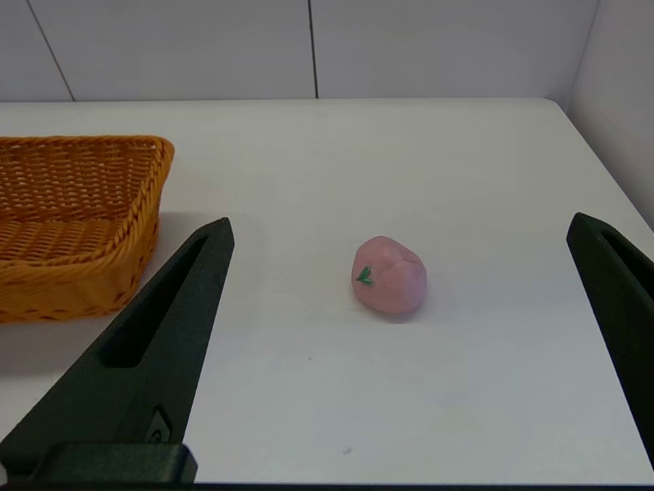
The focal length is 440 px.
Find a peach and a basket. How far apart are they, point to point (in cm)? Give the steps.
Peach: at (390, 275), depth ≈ 30.7 cm
Basket: at (39, 225), depth ≈ 41.7 cm
Gap in the image plane ≈ 33.0 cm
Depth gap = 41.7 - 30.7 = 11.0 cm
Distance = √(gap in the image plane² + depth gap²) = √(33.0² + 11.0²) = 34.8 cm
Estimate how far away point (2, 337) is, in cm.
32.1
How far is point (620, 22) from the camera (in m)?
0.516
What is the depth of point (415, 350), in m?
0.303
